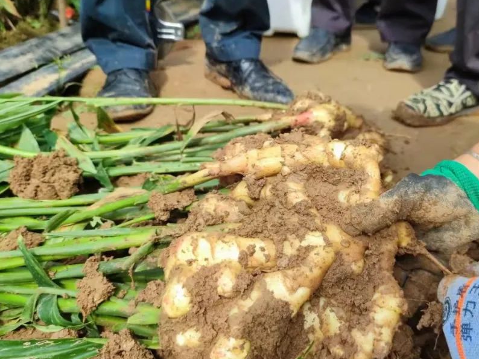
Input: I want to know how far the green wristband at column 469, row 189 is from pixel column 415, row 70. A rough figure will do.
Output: Around 0.78 m.
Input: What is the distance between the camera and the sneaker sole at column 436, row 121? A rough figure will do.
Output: Around 1.07 m.
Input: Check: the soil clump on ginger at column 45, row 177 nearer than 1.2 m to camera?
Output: Yes.
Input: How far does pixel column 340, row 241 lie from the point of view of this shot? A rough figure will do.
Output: Around 0.58 m.
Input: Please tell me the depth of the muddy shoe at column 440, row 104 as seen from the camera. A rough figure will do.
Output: Around 1.07 m.
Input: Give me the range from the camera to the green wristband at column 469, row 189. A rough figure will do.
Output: Around 0.61 m.
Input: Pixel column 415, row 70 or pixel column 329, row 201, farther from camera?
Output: Pixel column 415, row 70.
